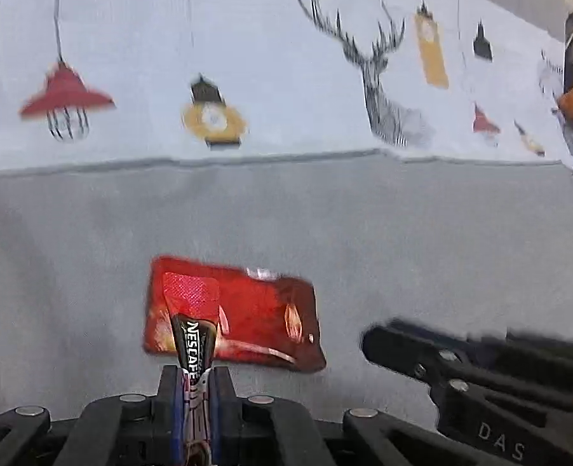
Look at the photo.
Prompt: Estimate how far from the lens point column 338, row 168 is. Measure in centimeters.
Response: 45.9 cm or so.

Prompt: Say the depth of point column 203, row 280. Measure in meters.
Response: Somewhere near 0.300 m.

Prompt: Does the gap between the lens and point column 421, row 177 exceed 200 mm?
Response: Yes.

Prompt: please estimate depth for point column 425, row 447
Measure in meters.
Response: 0.083 m, roughly.

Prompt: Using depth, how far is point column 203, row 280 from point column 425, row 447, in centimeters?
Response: It's about 23.2 cm.

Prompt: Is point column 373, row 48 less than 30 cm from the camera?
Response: No.

